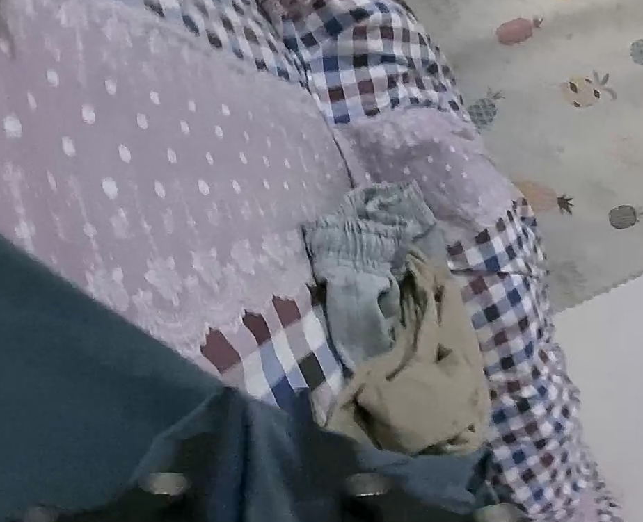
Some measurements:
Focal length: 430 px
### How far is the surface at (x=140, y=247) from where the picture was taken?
18.9 cm

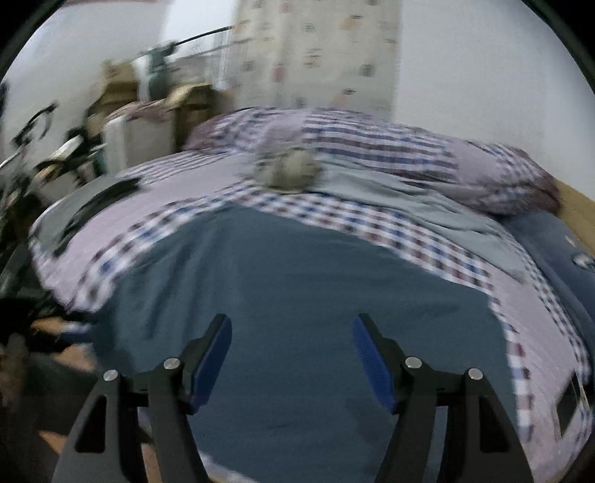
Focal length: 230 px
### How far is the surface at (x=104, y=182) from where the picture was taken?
46.1 cm

